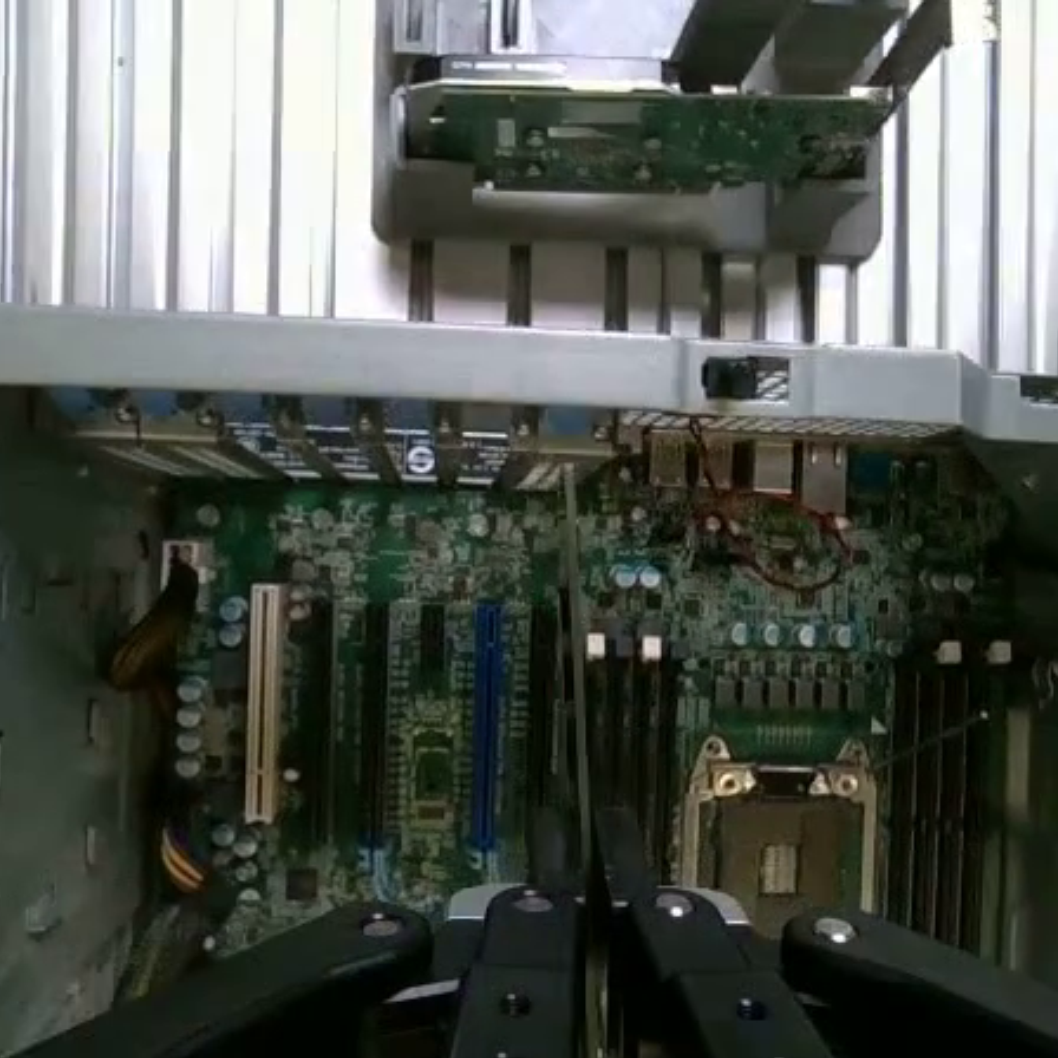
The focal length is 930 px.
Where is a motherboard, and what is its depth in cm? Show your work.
Location: (371, 745)
Edges: (172, 708), (894, 677)
Size in the image = √((894 - 172)² + (708 - 677)²) = 723 px
Real size ≈ 27.9 cm
Distance from the camera = focal length · real size / size in the image = 930 · 27.9 / 723 = 35.9 cm
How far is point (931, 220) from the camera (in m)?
0.39
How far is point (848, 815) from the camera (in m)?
0.36
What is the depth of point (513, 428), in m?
0.24
